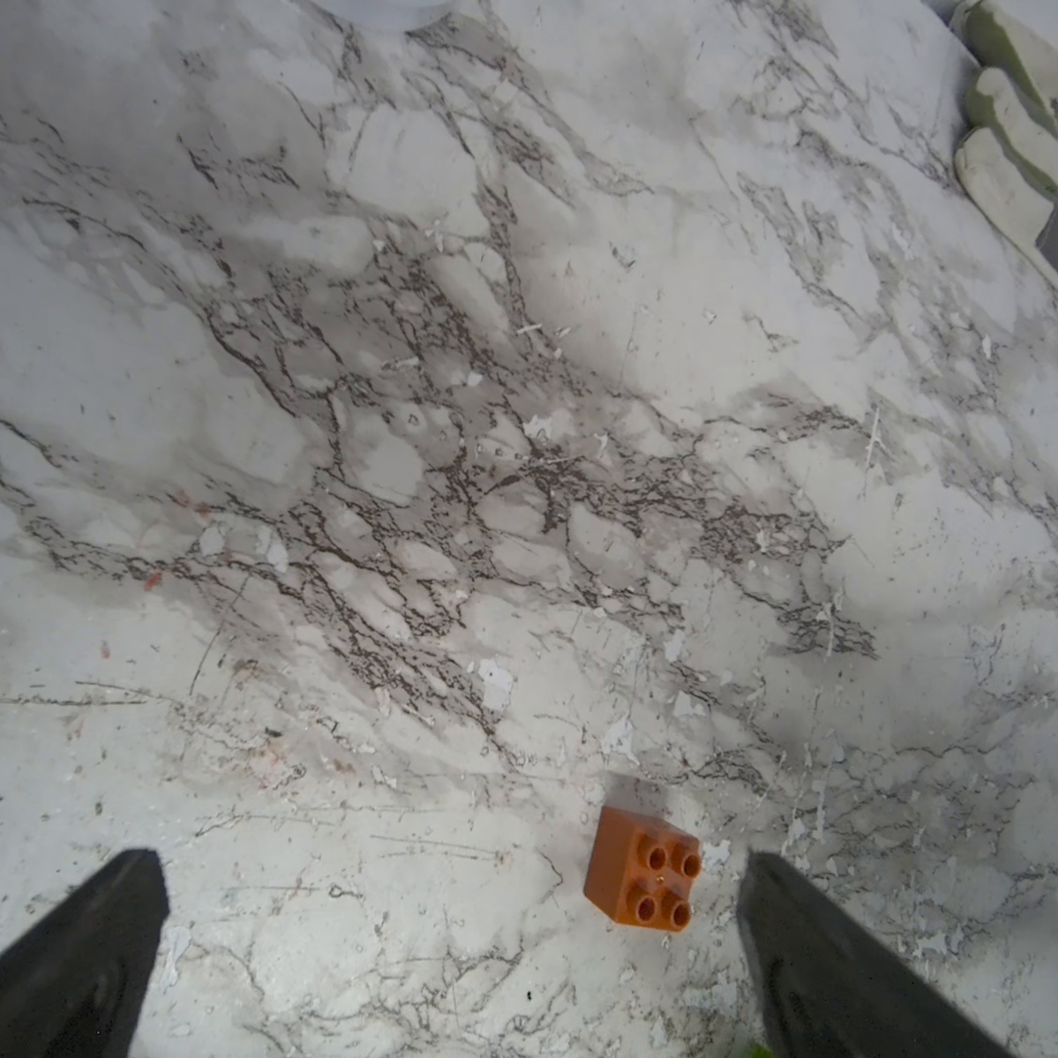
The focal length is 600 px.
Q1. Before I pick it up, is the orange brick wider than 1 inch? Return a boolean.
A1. true

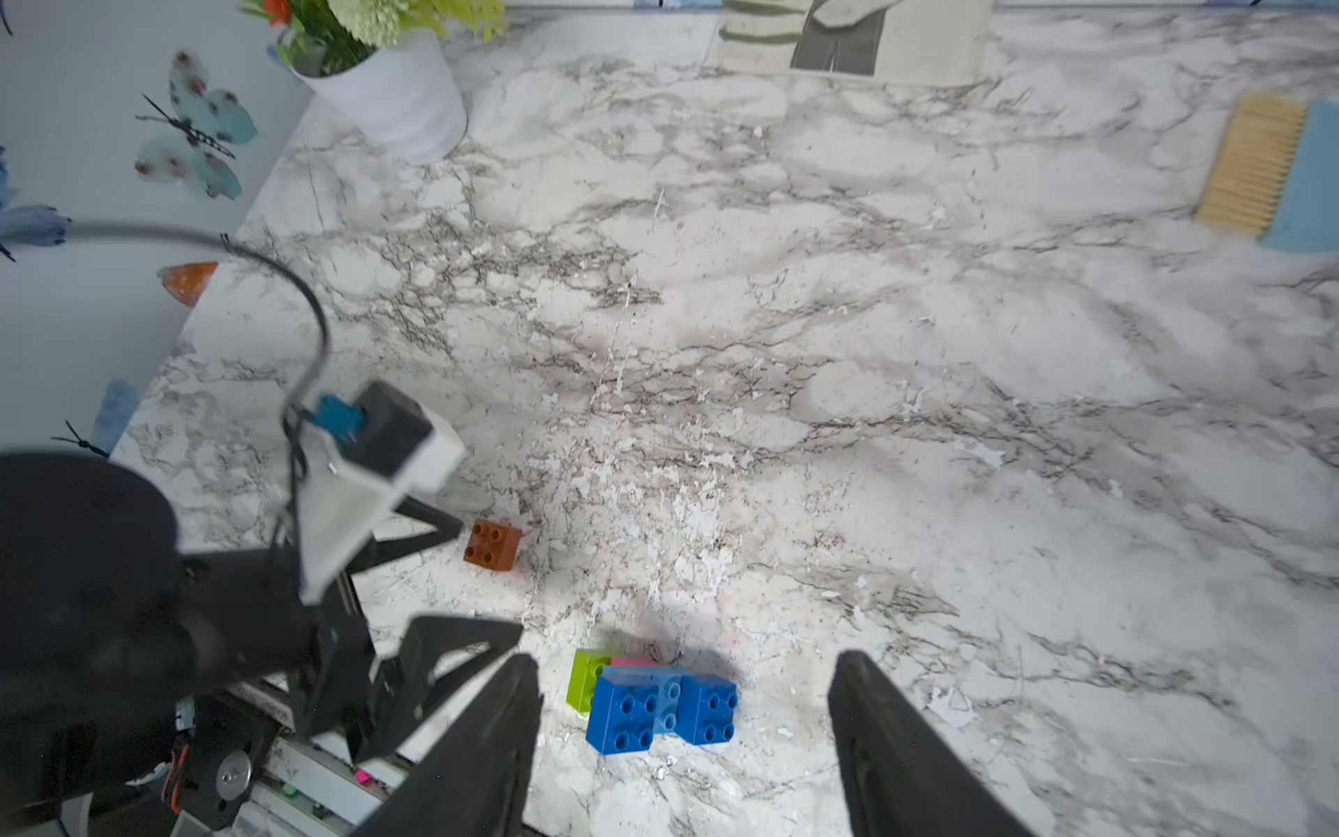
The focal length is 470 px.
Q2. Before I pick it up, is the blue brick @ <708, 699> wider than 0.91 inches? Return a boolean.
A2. true

